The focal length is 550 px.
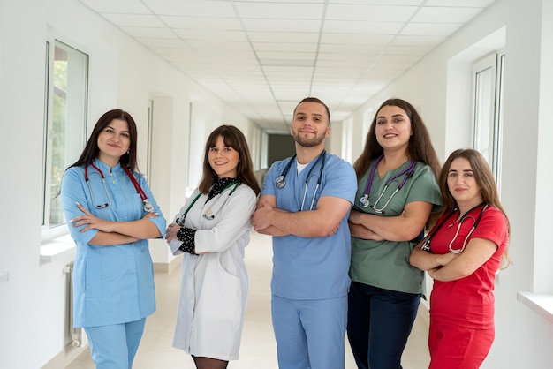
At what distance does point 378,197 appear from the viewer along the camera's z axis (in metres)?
2.46

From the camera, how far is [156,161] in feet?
23.2

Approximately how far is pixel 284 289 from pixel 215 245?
1.27 feet

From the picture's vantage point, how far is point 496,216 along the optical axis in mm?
2166

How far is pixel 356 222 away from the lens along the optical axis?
2.46 meters

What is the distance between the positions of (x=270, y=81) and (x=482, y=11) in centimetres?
445

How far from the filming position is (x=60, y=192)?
8.16ft

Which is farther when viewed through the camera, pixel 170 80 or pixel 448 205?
pixel 170 80

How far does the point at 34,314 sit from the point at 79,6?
7.14 ft

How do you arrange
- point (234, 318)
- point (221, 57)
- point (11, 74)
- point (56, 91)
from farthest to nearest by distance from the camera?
point (221, 57), point (56, 91), point (11, 74), point (234, 318)

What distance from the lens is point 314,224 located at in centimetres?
226

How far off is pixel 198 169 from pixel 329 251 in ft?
23.9

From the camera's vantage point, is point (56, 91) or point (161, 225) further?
point (56, 91)

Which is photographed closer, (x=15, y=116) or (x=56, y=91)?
(x=15, y=116)

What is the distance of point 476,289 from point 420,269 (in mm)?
307

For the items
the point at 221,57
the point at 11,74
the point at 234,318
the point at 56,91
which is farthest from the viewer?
the point at 221,57

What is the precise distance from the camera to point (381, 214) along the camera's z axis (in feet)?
8.05

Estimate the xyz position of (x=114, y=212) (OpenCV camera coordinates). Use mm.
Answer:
(-737, 127, 2504)

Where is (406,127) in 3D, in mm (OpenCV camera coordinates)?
(580, -254, 2451)

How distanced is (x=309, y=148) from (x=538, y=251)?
1482 millimetres

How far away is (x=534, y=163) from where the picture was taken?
3.04 m

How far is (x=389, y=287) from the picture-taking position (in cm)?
236

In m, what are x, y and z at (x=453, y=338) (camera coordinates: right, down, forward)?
(0.69, 0.60, 2.13)
